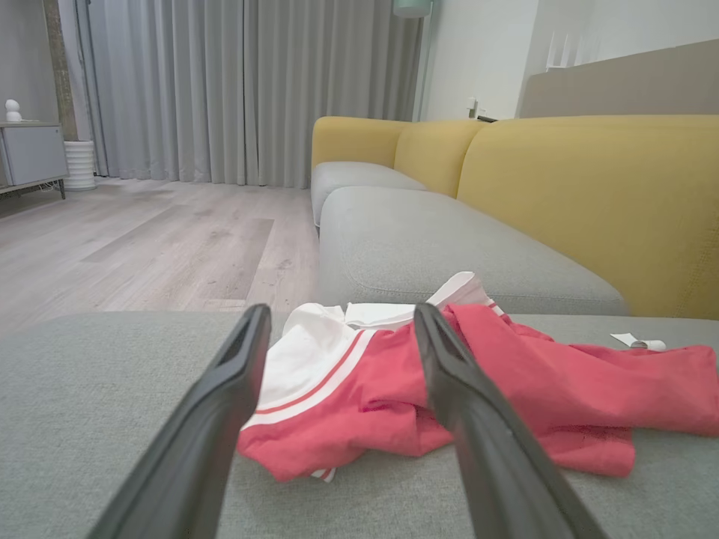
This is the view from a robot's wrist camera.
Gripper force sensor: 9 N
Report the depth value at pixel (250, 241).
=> 1.87 meters
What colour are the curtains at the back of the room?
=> The curtains are grey.
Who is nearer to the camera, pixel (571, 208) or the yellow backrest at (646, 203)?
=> the yellow backrest at (646, 203)
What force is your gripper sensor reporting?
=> My gripper force sensor is reporting 9 N.
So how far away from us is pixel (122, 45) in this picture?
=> 3.00 meters
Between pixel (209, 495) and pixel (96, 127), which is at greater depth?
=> pixel (96, 127)
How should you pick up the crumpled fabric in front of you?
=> Pinch a fold gently and lift slowly.
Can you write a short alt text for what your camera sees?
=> A two-finger gripper reaches towards a crumpled garment on a sofa in a bright living room.
